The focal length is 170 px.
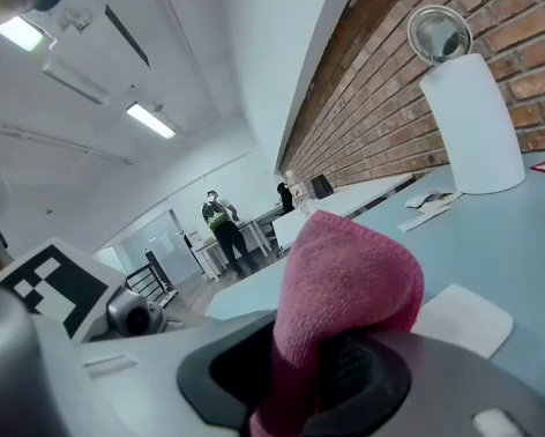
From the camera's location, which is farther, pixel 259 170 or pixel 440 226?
pixel 259 170

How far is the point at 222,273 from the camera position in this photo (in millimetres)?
3693

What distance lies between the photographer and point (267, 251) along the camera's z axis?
11.310 ft

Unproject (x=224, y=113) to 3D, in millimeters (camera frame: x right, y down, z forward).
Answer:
(-1122, -2335, 3625)

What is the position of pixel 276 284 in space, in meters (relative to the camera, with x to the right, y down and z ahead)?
(0.005, 0.119, 0.300)

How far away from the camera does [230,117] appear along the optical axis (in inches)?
148.51

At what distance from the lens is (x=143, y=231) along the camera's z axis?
13.168 feet

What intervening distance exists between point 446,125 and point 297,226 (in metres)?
0.60

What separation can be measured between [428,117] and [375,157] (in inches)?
14.41

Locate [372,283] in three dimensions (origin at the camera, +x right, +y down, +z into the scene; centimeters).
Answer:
(4.5, 3.0, 6.9)

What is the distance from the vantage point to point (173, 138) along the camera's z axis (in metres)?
3.79

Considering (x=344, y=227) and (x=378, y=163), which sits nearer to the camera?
(x=344, y=227)

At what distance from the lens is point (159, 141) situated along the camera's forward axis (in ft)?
12.24

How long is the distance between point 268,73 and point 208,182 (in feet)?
10.25

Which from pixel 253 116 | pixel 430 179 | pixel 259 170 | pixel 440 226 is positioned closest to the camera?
pixel 440 226

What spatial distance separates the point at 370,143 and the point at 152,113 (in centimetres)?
306.2

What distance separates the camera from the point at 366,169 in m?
0.87

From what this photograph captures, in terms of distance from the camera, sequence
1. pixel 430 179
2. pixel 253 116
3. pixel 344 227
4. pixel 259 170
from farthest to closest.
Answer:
pixel 259 170
pixel 253 116
pixel 430 179
pixel 344 227

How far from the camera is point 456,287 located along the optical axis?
0.09 m

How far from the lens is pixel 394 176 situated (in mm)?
673

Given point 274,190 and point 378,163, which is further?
point 274,190

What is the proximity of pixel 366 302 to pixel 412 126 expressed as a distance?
702 millimetres

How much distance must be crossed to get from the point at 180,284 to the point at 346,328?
4.90m
